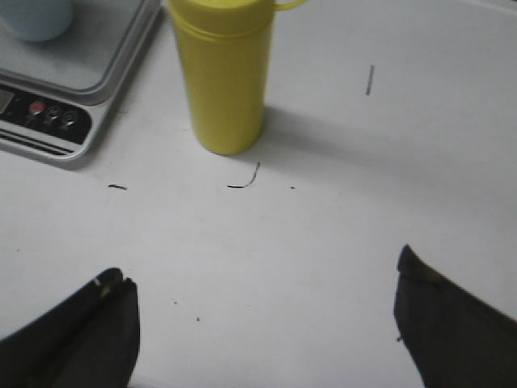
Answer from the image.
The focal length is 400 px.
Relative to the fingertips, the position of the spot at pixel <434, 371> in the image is lower.
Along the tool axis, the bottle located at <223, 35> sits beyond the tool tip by 5 in.
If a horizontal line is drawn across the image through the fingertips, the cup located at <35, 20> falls above it.
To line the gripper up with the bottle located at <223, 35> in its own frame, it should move 1 in left and 3 in up.
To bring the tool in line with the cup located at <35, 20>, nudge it left.
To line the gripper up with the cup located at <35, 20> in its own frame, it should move 7 in left and 3 in up.
